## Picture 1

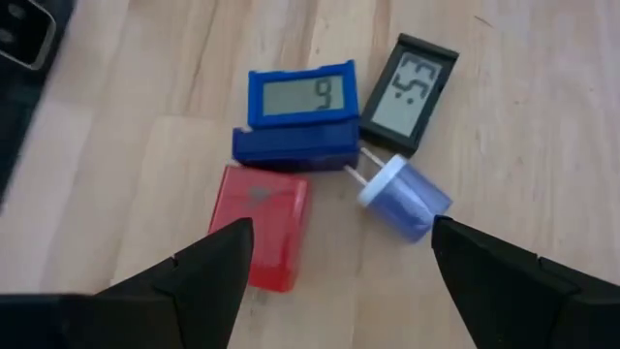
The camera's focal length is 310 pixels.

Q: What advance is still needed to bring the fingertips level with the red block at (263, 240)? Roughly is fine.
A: The along-axis distance from the fingertips to the red block at (263, 240) works out to 3 cm.
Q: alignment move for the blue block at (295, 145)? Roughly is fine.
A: Aiming the tool tip at the blue block at (295, 145) without moving forward requires 2 cm to the left and 2 cm up.
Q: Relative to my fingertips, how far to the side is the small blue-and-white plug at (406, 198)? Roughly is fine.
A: The left-right offset of the small blue-and-white plug at (406, 198) with respect to the end effector is 3 cm to the right.
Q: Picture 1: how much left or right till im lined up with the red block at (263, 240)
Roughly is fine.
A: The lateral shift required before the jaws line up with the red block at (263, 240) is 3 cm to the left.
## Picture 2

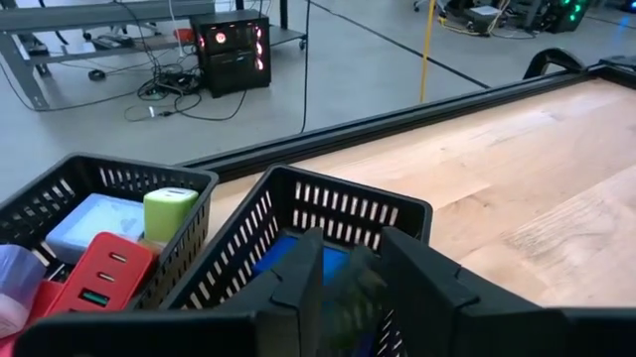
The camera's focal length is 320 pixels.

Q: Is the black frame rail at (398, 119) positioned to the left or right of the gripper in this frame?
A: Relative to the end effector, the black frame rail at (398, 119) falls on the right.
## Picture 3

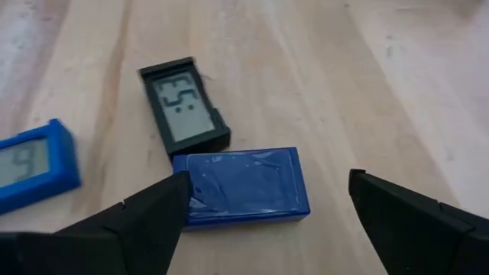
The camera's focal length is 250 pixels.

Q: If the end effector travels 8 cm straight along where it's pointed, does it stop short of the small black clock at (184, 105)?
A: Nope
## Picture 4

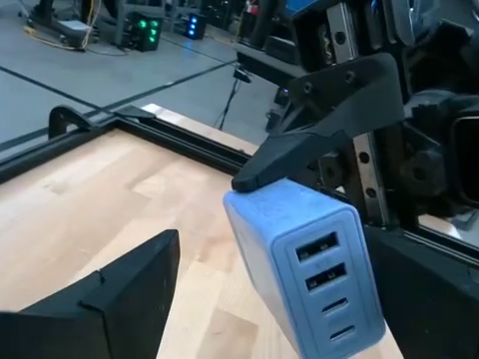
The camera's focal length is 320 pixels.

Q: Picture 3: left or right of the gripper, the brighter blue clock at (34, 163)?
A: For alignment with the brighter blue clock at (34, 163), the direction of travel is left.
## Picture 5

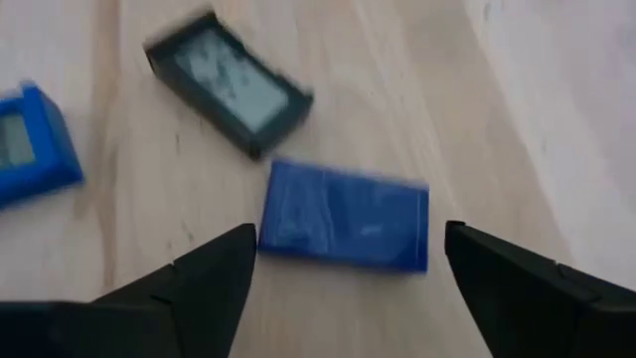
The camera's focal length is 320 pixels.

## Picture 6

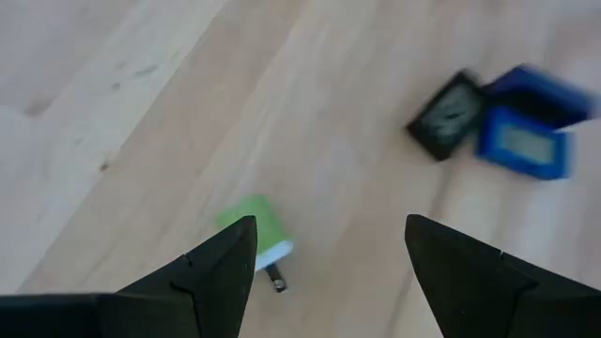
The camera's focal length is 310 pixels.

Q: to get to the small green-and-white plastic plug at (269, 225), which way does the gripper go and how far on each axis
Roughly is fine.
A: Relative to the gripper's fingertips, the small green-and-white plastic plug at (269, 225) is positioned 3 cm to the left, 2 cm down and 3 cm forward.
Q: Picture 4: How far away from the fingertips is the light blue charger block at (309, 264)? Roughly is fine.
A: The gap between the jaw tips and the light blue charger block at (309, 264) is about 3 cm.
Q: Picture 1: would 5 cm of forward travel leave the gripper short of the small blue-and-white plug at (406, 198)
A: Nope
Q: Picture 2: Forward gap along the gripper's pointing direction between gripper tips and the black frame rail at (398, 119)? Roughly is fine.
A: The along-axis distance from the fingertips to the black frame rail at (398, 119) works out to 27 cm.
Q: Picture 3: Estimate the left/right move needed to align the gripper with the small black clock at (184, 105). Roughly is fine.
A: The lateral offset of the small black clock at (184, 105) from the gripper fingertips is 4 cm to the left.
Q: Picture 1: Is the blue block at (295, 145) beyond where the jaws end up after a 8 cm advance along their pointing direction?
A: Nope
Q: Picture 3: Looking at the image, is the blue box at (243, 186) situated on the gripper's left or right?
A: The side of the gripper that the blue box at (243, 186) is on is the left.
